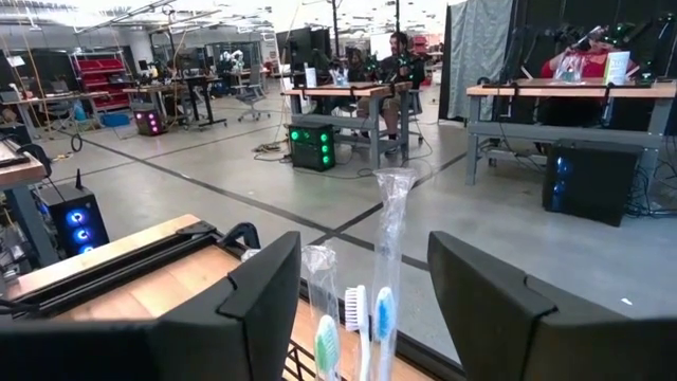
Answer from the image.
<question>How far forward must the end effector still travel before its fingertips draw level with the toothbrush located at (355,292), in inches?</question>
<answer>4.5 inches</answer>
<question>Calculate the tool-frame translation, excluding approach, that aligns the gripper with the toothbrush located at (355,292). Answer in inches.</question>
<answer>0.1 inches right, 4.2 inches down</answer>
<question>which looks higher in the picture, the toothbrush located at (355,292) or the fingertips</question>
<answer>the fingertips</answer>
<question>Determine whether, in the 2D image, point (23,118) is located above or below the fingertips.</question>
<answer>above</answer>
